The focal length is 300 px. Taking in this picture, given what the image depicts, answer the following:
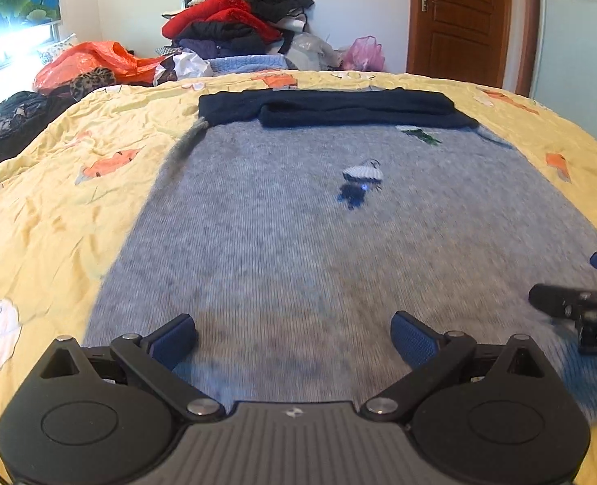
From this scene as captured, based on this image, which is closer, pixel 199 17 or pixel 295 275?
pixel 295 275

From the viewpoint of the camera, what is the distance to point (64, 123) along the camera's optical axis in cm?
44.6

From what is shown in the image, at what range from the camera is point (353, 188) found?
237 mm

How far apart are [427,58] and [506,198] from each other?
7.729 feet

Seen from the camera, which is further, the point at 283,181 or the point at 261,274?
the point at 283,181

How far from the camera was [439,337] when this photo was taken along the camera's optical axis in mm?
95

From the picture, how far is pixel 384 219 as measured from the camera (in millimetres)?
208

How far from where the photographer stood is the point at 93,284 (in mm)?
163

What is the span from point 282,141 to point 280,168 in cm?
6.2

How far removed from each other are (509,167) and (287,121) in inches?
10.53

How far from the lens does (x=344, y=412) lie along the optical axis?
0.189 ft

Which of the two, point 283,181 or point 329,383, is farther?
point 283,181

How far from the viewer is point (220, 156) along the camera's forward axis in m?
0.280

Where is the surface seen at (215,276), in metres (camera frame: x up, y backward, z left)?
(-0.019, -0.170, 0.047)

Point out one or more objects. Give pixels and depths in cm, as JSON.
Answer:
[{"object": "small grey knit sweater", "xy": [297, 234], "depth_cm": 19.6}, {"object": "wooden door", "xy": [460, 26], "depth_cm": 170.5}, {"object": "pink bag", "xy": [362, 53], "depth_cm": 174.7}, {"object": "orange bag", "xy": [94, 61], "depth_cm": 67.0}]

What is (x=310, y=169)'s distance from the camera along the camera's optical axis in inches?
10.18

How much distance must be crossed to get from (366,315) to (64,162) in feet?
1.336

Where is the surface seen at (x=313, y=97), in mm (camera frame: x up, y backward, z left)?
(208, -401, -21)
